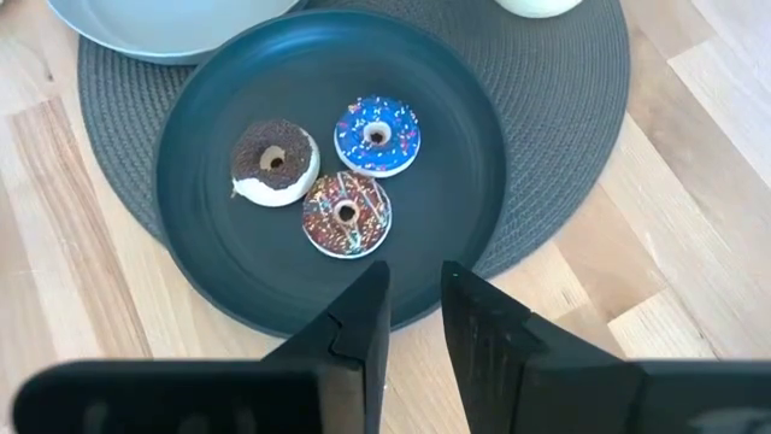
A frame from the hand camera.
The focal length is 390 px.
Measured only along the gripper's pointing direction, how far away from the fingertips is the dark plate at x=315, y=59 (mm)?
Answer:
The dark plate at x=315, y=59: 169 millimetres.
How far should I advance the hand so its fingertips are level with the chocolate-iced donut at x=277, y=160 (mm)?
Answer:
122 millimetres.
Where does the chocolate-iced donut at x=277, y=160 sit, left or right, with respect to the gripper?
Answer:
Left, no doubt.
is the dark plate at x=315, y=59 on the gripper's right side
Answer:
No.
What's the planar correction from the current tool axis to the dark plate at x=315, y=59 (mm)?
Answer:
Go 55 millimetres left and 63 millimetres up.
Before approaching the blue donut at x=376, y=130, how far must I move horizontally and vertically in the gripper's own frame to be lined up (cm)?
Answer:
Move the gripper 1.6 centimetres left and 2.3 centimetres up.
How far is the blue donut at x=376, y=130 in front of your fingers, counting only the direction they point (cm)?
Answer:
About 13.6 centimetres.
